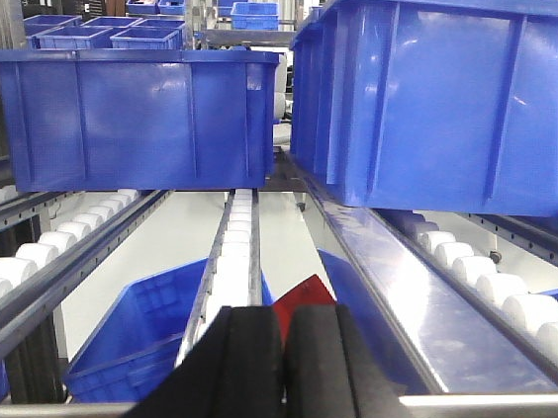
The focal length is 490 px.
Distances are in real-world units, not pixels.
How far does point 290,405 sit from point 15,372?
919 millimetres

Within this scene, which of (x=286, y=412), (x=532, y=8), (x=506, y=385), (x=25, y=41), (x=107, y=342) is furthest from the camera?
(x=107, y=342)

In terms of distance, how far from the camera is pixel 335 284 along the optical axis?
344 mm

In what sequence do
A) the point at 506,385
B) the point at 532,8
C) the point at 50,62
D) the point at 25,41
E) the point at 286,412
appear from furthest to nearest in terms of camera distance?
the point at 25,41, the point at 50,62, the point at 532,8, the point at 506,385, the point at 286,412

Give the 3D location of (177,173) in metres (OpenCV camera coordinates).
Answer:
(-0.128, -0.045, 0.617)

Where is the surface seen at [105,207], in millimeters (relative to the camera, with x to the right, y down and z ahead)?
(-201, -2, 569)

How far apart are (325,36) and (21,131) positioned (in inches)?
14.72

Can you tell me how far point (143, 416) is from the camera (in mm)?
71

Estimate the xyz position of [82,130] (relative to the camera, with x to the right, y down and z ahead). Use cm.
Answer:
(-23.7, -9.5, 59.2)

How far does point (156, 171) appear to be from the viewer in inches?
24.47

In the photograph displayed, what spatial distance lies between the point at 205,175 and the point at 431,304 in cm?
42.6

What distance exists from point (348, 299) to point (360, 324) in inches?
1.30

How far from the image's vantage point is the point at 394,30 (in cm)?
35.9

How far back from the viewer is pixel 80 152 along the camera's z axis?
60.3cm

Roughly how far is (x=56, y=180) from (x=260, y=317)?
0.570 m

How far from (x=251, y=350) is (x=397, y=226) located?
35.7 centimetres

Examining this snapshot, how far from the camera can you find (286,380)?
89 millimetres

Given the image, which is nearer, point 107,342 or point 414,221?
point 414,221

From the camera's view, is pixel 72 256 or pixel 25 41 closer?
pixel 72 256

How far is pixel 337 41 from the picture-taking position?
41.5 centimetres

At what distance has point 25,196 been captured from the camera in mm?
616

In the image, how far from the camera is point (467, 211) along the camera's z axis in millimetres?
438

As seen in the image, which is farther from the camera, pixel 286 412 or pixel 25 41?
pixel 25 41
